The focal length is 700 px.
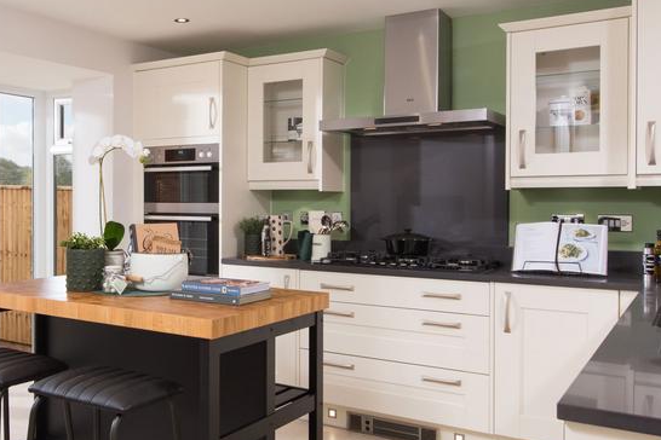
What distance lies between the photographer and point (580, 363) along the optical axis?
11.0 feet

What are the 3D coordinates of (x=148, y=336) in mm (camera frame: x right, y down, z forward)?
(-722, 463, 2723)

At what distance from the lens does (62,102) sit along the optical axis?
207 inches

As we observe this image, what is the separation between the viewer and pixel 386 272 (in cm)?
382

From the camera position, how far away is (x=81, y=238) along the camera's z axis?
2.74m

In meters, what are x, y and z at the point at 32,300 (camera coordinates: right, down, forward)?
(-1.09, 0.29, 2.48)

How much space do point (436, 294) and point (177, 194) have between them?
6.27 ft

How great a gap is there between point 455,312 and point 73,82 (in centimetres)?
298

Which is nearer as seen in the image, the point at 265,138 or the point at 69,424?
the point at 69,424

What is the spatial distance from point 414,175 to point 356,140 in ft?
1.52

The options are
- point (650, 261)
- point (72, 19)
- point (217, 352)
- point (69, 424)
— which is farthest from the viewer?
point (72, 19)

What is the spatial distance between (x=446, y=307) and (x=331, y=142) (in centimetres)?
138

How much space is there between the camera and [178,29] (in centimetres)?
444

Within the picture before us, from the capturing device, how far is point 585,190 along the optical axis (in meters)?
3.92

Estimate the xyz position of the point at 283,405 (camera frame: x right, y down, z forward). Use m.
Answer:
(-0.17, 0.69, 2.56)

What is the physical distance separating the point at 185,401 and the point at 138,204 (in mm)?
2376

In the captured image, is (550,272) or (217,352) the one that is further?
(550,272)

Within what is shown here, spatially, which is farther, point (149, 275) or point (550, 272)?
point (550, 272)

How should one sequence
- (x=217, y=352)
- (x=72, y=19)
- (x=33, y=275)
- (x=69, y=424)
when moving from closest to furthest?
(x=217, y=352) < (x=69, y=424) < (x=72, y=19) < (x=33, y=275)

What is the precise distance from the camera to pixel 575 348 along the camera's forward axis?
3367 mm

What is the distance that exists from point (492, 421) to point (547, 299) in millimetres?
685

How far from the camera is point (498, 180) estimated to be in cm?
414

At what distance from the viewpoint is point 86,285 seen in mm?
2640
